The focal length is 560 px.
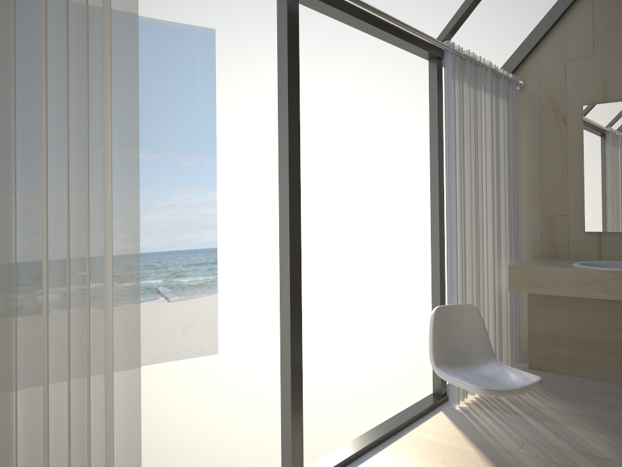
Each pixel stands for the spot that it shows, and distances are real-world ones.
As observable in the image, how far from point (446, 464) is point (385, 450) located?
11.5 inches

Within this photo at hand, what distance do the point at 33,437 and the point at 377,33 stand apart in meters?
2.33

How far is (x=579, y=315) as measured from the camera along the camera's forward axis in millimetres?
3852

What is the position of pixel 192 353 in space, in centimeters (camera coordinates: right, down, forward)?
(-279, 280, 1341)

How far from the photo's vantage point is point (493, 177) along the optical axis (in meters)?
3.68

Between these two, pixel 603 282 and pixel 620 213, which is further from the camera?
pixel 620 213

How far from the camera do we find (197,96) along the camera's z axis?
521 inches

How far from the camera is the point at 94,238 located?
1497mm

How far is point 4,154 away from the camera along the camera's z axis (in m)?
1.29

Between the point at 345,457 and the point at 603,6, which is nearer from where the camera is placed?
the point at 345,457

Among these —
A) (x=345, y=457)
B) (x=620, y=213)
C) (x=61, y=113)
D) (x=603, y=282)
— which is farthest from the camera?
(x=620, y=213)

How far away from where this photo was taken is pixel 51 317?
55.6 inches

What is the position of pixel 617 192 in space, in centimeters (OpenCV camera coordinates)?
(205, -28, 376)

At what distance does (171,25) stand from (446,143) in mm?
11315

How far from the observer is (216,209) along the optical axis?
13602mm

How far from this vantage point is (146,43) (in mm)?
12551

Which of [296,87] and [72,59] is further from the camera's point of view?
[296,87]

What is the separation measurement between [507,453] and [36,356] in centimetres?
220

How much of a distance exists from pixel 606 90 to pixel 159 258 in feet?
35.2

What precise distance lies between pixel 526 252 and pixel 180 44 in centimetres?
1094

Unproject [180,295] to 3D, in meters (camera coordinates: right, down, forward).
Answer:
(-3.04, 1.44, 13.20)

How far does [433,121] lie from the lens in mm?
3343

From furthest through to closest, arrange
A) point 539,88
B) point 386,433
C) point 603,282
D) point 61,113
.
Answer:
point 539,88
point 603,282
point 386,433
point 61,113
